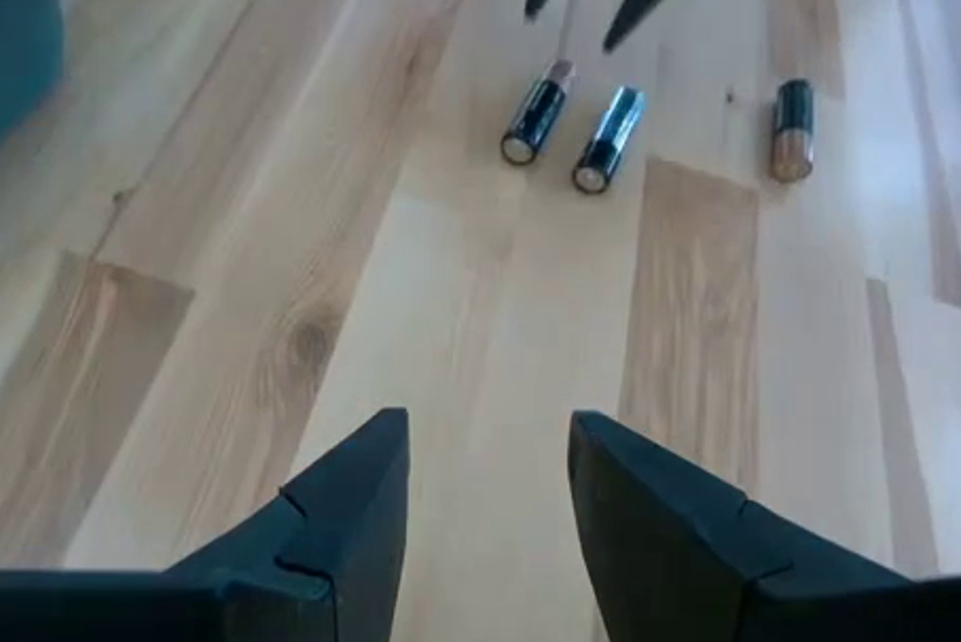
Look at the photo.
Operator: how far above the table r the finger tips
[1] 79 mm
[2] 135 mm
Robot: 1
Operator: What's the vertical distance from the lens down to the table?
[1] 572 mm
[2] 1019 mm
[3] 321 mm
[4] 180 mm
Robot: 4
